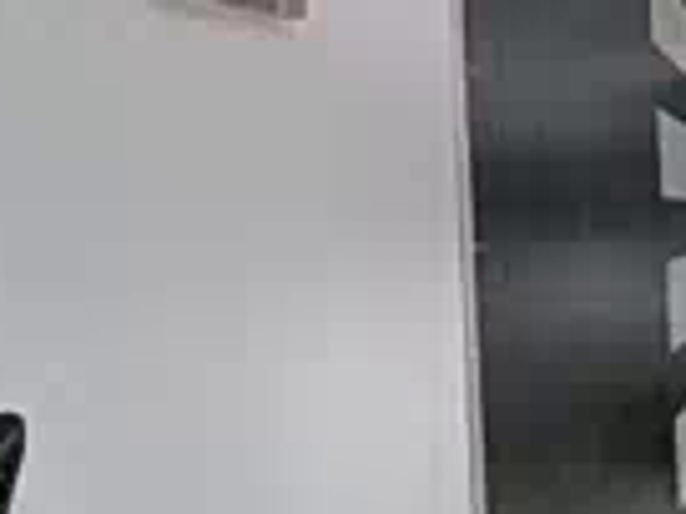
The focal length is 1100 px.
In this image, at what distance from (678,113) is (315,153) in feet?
23.553

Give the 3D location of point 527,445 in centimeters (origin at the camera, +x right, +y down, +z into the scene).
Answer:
(62.6, 63.0, 370.7)

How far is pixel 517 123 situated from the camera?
3750mm

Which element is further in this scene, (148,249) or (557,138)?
(557,138)

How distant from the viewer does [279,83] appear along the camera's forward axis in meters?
0.447

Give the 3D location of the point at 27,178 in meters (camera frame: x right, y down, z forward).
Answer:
(-0.090, -0.023, 0.325)

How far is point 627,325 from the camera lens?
17.328ft

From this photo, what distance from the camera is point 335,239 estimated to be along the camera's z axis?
48.6 centimetres

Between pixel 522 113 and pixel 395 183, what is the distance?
3348mm

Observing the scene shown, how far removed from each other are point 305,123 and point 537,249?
3.517 metres

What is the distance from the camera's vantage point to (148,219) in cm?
37.2

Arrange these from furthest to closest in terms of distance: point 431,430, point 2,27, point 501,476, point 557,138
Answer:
point 557,138, point 501,476, point 431,430, point 2,27

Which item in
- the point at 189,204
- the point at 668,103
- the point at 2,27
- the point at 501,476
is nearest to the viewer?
the point at 2,27

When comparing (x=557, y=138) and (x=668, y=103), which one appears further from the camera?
(x=668, y=103)

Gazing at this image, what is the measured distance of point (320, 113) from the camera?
478 mm

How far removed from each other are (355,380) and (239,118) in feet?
0.466

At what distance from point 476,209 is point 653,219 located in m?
3.117

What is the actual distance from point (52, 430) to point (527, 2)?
383.0 cm

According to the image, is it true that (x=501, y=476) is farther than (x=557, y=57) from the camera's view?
No

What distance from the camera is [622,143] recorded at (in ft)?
17.847

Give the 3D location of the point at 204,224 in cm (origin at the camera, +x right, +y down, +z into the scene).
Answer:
(-4.9, -1.2, 40.1)

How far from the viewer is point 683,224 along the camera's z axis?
723.6 cm

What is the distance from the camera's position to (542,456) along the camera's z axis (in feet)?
12.563
